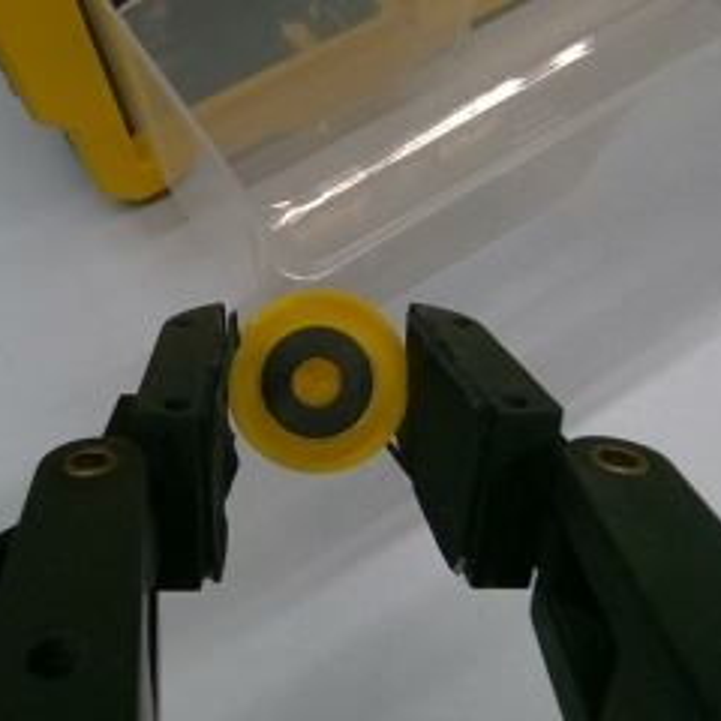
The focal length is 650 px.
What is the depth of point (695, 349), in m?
0.21
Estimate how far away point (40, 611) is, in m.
0.05
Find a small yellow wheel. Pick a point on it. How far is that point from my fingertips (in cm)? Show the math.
Where the fingertips would meet: at (329, 404), depth ≈ 11.4 cm
Small yellow wheel: at (319, 362), depth ≈ 9.3 cm
Forward = object depth - fingertip depth = 9.3 - 11.4 = -2.1 cm
Right of the fingertips ≈ -0.3 cm
Down from the fingertips ≈ -0.7 cm
Total distance = sqrt(forward^2 + right^2 + down^2) = sqrt((-2.1)^2 + (-0.3)^2 + (-0.7)^2) = 2.2 cm
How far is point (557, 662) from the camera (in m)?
0.07
